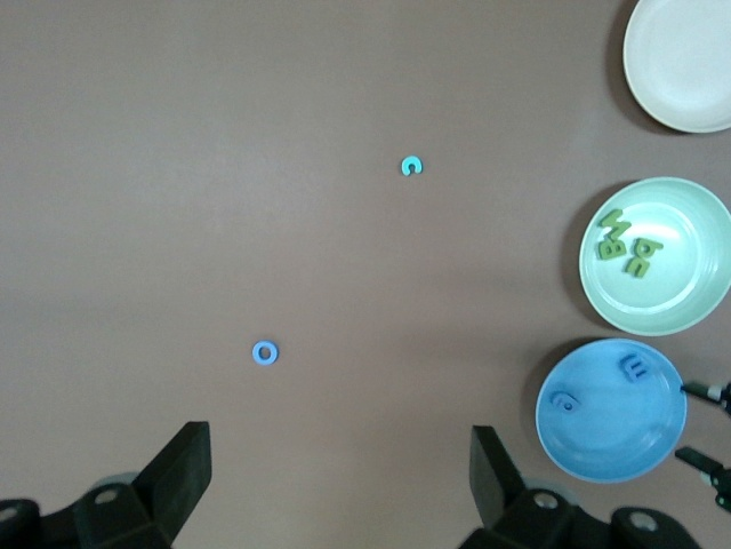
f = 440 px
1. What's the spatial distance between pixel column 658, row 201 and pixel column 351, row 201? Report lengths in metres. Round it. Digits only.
0.39
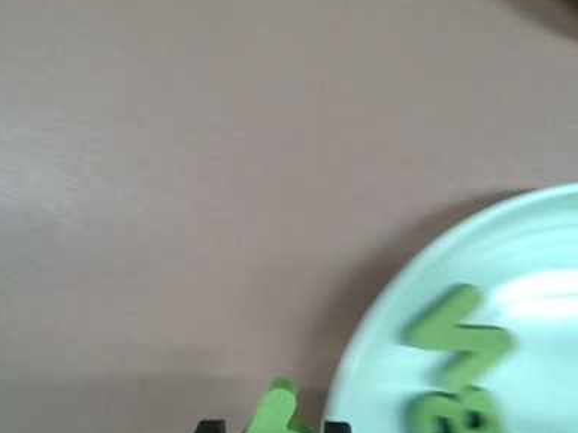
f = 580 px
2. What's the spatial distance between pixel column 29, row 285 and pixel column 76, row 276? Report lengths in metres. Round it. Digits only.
0.02
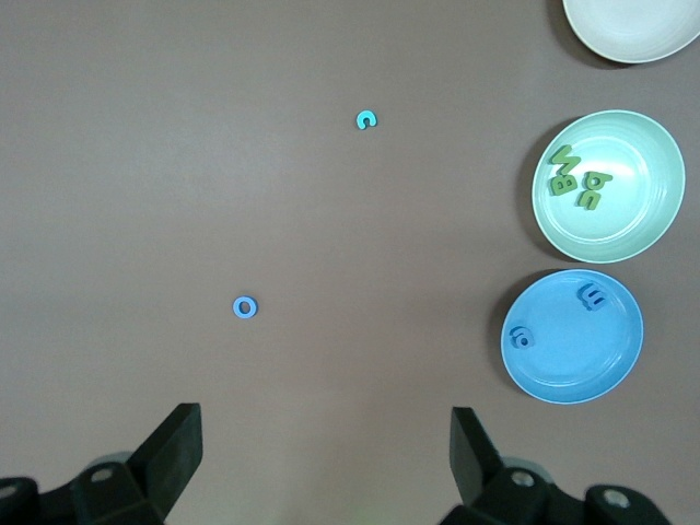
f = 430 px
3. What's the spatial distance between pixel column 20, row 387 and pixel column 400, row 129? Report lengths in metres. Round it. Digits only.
0.68
